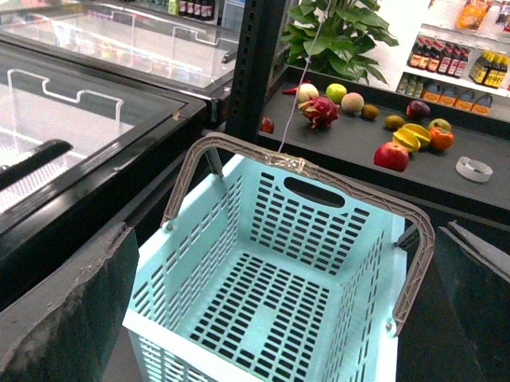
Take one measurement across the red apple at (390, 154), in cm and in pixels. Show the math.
Actual size ≈ 9.5 cm
Edges: (375, 150), (408, 160)
Apparent size = √((408 − 375)² + (160 − 150)²) = 34 px
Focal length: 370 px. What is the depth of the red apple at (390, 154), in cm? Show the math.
Depth = focal length × actual size ÷ apparent size = 370 × 9.5 ÷ 34 = 103.4 cm
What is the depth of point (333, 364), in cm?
49.0
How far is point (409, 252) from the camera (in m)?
0.492
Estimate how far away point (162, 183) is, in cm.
74.2
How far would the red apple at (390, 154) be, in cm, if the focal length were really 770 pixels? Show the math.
Depth = focal length × actual size ÷ apparent size = 770 × 9.5 ÷ 34 = 215.1 cm
